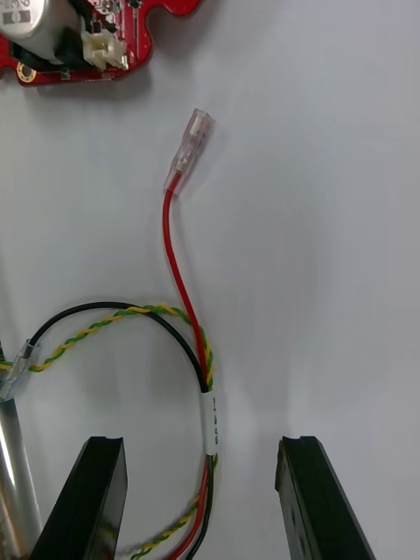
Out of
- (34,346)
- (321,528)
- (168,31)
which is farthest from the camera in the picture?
(34,346)

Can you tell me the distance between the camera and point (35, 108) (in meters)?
0.101

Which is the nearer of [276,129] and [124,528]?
[276,129]

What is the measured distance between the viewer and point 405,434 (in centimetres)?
11.6

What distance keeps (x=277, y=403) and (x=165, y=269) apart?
59mm

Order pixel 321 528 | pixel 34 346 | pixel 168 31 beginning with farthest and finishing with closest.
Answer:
pixel 34 346
pixel 168 31
pixel 321 528

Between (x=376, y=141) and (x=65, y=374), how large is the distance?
0.123m

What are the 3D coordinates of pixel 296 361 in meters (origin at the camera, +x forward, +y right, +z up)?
(0.113, 0.031, -0.027)

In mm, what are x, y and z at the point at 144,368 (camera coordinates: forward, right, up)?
(116, -19, -30)

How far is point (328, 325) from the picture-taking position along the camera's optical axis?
11.0 cm

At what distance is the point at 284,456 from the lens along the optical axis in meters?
0.094

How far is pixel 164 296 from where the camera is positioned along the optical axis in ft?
0.363

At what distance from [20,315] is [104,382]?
36 mm

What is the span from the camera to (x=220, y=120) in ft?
0.324

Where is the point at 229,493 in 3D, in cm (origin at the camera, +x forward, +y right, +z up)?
(12.5, 1.0, -7.8)

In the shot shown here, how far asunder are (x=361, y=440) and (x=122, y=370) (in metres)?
0.086

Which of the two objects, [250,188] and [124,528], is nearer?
[250,188]

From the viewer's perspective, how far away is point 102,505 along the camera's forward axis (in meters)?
0.078

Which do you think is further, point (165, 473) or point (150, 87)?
point (165, 473)

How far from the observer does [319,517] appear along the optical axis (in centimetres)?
7.4

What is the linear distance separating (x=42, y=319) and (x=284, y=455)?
8.6 cm

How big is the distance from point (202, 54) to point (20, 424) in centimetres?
13.6

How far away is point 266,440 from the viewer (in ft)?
0.392
